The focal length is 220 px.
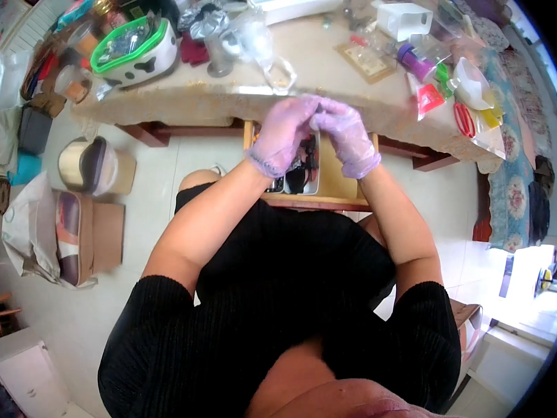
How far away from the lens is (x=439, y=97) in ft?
1.232

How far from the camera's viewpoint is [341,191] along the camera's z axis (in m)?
0.663

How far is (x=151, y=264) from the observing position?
273 mm

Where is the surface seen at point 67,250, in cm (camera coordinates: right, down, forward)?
(-71.2, 15.4, 45.2)

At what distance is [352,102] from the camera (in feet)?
1.248

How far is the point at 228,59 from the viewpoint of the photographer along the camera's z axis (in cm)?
33.7

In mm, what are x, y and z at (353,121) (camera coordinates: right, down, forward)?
(118, -133, 298)

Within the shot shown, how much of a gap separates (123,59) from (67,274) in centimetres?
72.8

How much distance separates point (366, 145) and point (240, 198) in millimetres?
209

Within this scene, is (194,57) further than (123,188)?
No

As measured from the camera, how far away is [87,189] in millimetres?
507

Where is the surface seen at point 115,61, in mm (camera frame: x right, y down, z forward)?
(-283, -266, 228)

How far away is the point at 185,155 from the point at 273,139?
70.1 centimetres

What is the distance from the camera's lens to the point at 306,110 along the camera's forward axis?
279mm

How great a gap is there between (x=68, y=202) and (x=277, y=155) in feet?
2.352

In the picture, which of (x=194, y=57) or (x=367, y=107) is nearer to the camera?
(x=194, y=57)

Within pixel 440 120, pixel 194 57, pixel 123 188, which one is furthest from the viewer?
pixel 123 188

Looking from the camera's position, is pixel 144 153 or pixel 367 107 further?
pixel 144 153

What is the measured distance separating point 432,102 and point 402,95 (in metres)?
0.099

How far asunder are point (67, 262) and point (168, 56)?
0.732 meters

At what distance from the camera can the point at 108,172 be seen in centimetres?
59.7

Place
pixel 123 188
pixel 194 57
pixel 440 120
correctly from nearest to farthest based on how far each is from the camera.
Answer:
pixel 194 57 < pixel 440 120 < pixel 123 188

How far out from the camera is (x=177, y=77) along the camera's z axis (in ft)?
1.140
